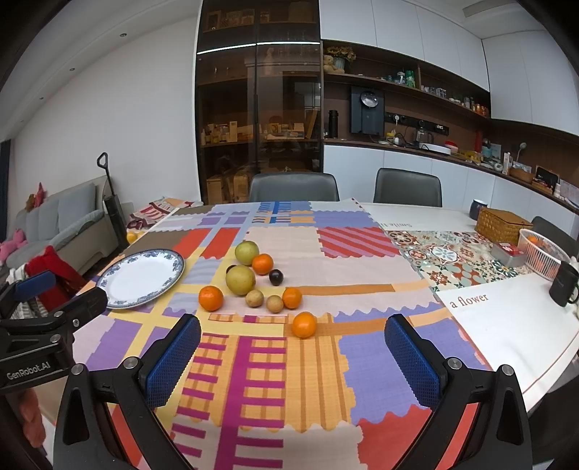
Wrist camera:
If the blue-rimmed white plate near x=141, y=276 must leave the photo by the nearest side, which way does it travel, left or right?
left
If you trim the photo inward from its right edge, which gets cut off first, the large yellow-green fruit near x=240, y=280 or the black mug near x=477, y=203?
the black mug
Which sits closer to the frame's right border: the black mug or the large yellow-green fruit near x=240, y=280?
the black mug
Suppose someone stood far beyond both objects, looking straight back toward the camera. Which would be farther from them, the large yellow-green fruit near x=240, y=280 or the black mug?
the large yellow-green fruit
Of the two upright gridlines in a rule-of-thirds overlay, which one, right or left, is closer to the blue-rimmed white plate near x=141, y=276?
left
In a depth map from this camera where larger values mean farther, would the black mug have a larger value than the large yellow-green fruit near x=240, y=280?
yes
